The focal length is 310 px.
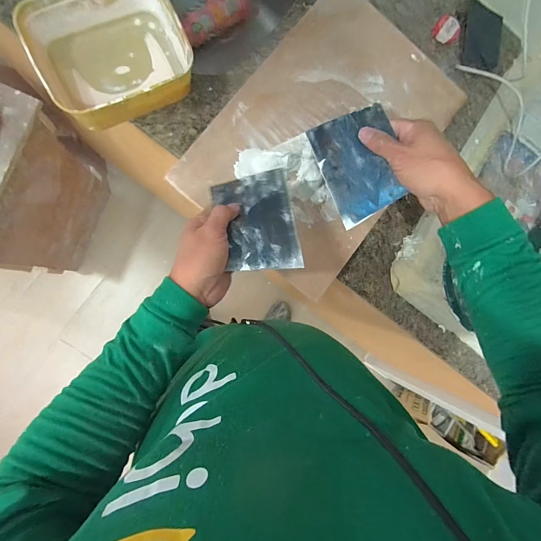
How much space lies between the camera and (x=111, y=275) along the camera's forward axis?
1.292 meters

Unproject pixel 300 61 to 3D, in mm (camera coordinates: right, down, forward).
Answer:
(48, -336, 507)

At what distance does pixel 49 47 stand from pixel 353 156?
45.7 cm

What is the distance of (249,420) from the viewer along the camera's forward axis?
0.243m

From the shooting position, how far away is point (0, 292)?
1.209 m

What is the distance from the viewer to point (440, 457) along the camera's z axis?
0.742 ft

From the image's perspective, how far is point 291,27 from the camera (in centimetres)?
52.0

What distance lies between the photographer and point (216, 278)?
0.354 metres

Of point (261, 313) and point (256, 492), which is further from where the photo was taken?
point (261, 313)

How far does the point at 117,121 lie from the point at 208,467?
0.456 meters

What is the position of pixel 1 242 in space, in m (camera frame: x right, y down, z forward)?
(-0.678, -0.069, 0.794)

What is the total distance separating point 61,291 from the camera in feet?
4.104

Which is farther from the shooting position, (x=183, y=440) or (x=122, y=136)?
(x=122, y=136)

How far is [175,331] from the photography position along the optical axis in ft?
1.090

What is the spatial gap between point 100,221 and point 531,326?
1.362 meters

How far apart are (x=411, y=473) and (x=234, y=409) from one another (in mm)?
133

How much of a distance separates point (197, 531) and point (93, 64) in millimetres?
585

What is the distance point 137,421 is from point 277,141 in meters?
0.430

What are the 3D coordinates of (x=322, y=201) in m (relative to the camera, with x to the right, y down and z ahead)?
(0.083, -0.110, 0.505)

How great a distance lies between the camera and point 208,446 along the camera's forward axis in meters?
0.216

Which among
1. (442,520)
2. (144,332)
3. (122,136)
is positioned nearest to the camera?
(442,520)

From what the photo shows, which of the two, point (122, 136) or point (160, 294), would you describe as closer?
point (160, 294)

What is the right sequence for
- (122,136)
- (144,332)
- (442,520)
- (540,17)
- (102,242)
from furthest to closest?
(102,242), (122,136), (540,17), (144,332), (442,520)
